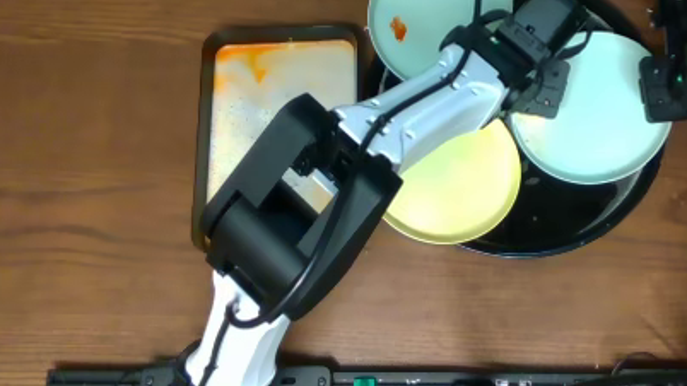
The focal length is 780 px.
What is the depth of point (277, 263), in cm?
49.7
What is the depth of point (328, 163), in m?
0.524
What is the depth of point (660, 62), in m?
0.792
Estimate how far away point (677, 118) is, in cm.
78.8
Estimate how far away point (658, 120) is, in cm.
78.9
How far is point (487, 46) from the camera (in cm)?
66.2
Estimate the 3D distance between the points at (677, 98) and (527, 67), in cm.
20.0
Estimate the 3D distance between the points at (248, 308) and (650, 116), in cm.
44.5
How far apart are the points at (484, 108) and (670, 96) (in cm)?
25.7
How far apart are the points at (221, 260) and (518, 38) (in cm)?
33.2
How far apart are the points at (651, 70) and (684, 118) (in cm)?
5.8
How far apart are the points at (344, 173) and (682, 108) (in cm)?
41.2
